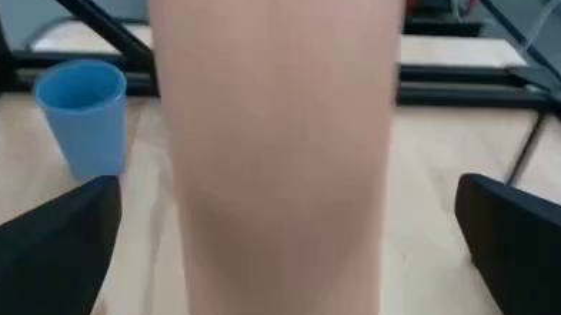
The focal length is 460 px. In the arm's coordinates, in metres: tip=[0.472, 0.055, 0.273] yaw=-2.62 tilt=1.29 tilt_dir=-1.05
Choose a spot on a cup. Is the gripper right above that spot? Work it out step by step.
Cup: at (270, 70)
Going straight down, the gripper lands at: (286, 200)
Offset right in the picture ≈ -0.005 m
Offset up in the picture ≈ 0.012 m
Picture right, in the arm's axes = (cos(yaw), sin(yaw)) = (cos(-2.62), sin(-2.62)) = (-0.867, -0.498)
Picture up, in the arm's axes = (-sin(yaw), cos(yaw)) = (0.498, -0.867)
Move = offset right × picture right + offset up × picture up = -0.005 × (-0.867, -0.498) + 0.012 × (0.498, -0.867) = (0.010, -0.008) m
Goal = tip + move = (0.472, 0.055) + (0.010, -0.008) = (0.482, 0.047) m
Distance to move = √(0.010² + (-0.008)²) = 0.013 m
Lined up (within 0.02 m)? 0.013 < 0.02, so yes
